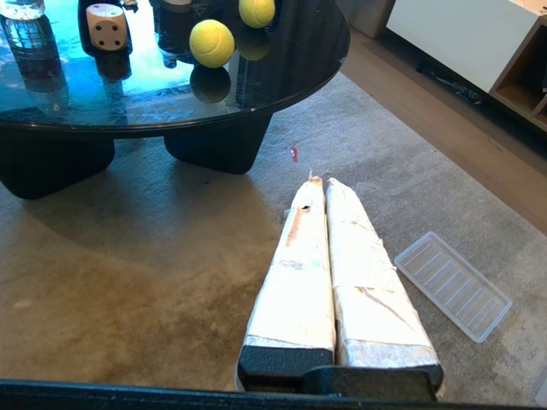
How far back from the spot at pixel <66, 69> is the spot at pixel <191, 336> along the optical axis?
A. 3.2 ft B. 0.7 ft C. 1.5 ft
B.
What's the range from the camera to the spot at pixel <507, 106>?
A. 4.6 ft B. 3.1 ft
A.
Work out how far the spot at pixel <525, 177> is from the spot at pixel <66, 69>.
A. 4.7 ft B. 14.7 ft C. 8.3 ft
A.
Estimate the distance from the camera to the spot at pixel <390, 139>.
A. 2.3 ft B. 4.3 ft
B.
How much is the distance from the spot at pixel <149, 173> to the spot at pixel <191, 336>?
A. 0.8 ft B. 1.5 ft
B.
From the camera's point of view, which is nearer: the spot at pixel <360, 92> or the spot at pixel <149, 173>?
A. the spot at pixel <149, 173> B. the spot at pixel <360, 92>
A.
